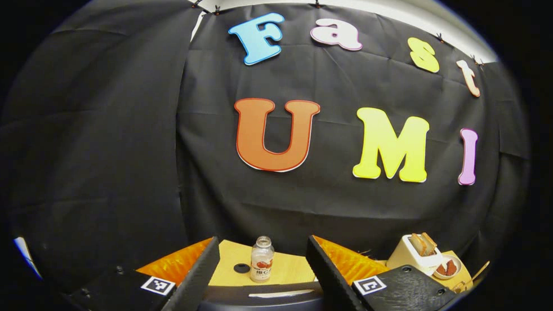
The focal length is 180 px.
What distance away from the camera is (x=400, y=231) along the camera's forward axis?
0.530 m

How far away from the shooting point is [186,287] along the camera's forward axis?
0.059 meters

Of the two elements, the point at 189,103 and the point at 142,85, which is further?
the point at 189,103

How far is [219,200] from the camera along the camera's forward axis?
2.144 ft

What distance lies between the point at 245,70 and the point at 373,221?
81.9 centimetres

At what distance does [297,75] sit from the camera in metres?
0.602

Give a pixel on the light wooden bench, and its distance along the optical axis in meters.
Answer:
[292, 269], 0.494 meters

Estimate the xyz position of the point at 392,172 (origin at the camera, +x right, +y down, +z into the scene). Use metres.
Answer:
(0.420, 0.062, 0.548)

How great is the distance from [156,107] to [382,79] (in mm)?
863

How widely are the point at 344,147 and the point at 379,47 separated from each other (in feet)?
1.753

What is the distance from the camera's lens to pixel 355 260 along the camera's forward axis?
92 millimetres

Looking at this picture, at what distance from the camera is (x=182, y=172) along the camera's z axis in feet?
2.242

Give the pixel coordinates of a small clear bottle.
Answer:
(262,259)

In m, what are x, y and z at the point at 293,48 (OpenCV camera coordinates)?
(0.072, -0.487, 0.596)

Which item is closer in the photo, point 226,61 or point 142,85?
point 142,85

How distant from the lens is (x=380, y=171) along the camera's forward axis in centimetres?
55.9

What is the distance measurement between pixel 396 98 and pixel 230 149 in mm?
666

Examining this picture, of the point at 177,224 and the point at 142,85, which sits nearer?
the point at 142,85

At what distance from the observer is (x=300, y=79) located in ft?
1.970
